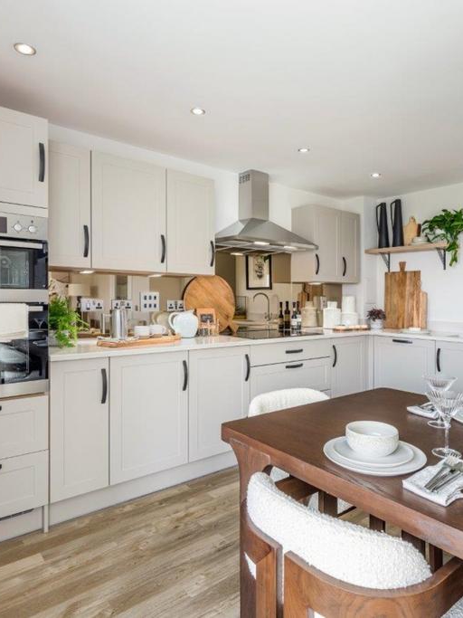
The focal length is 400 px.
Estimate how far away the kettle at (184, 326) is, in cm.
305.3
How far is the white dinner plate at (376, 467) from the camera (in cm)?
110.4
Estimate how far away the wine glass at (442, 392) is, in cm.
140.8
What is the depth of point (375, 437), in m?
1.153
